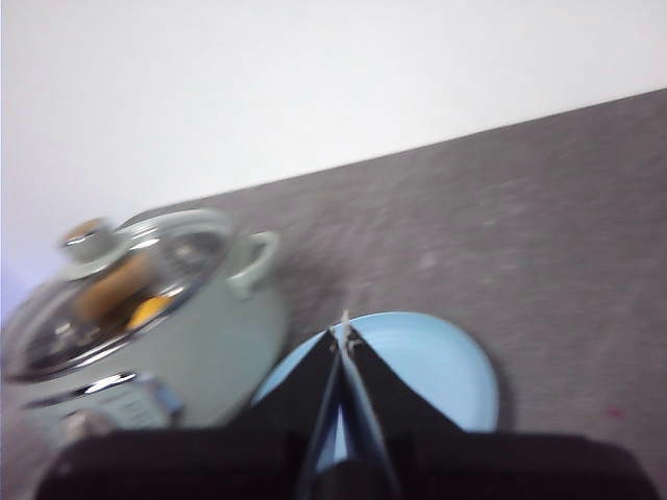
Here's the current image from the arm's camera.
Of the point at x=177, y=120 and the point at x=514, y=400, which sits deeper in the scene?
=> The point at x=177, y=120.
Of the point at x=418, y=63 and the plate at x=438, y=365, which sits deeper in the scene?
=> The point at x=418, y=63.
Say how far the point at x=514, y=400 is from the plate at x=438, y=365. Roughly is fine.
=> 7 centimeters.
Let me know the depth of the point at x=343, y=199. Roughly is fine.
=> 72 centimeters.
What's the depth to the point at x=142, y=379? Roughly is fine.
=> 34 centimeters.
Which one is more in the foreground, the point at x=467, y=17 or the point at x=72, y=378?
=> The point at x=72, y=378.
